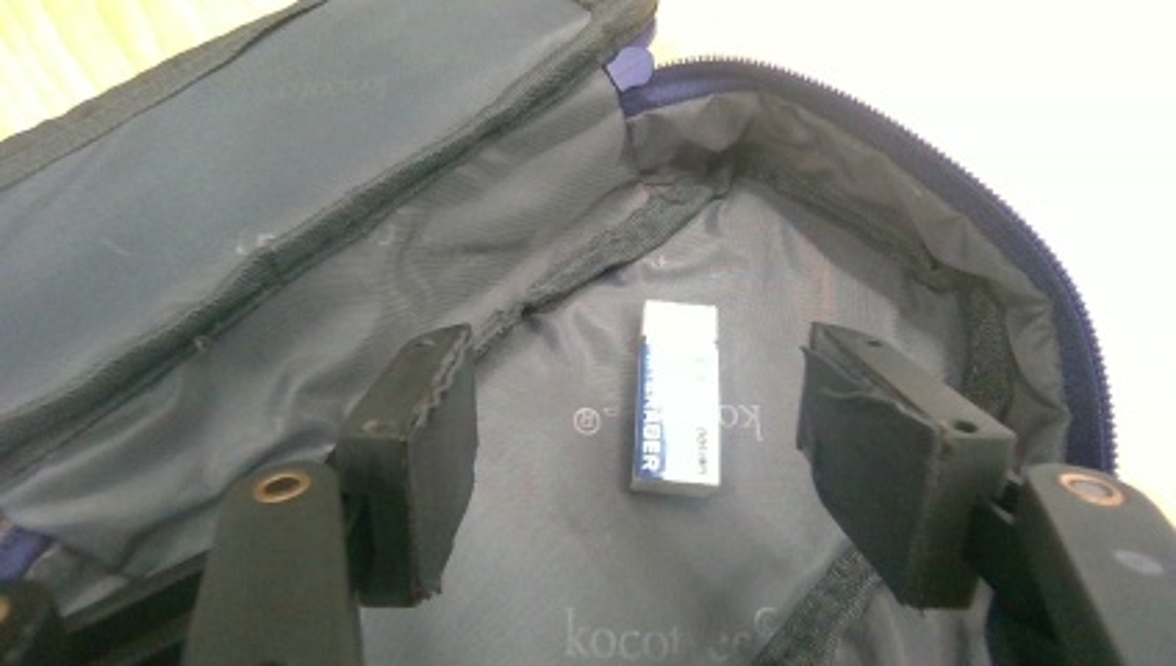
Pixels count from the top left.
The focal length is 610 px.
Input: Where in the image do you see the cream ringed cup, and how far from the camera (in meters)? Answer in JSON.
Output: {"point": null, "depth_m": null}
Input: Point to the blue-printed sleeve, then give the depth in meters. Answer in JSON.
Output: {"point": [678, 398], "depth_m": 0.13}
